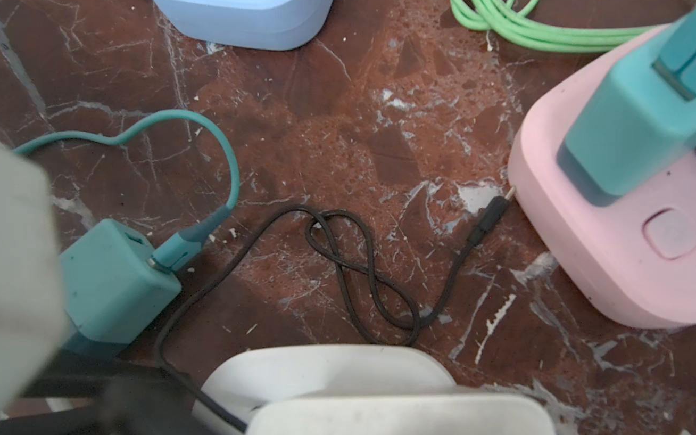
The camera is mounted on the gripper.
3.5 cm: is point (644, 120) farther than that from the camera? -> yes
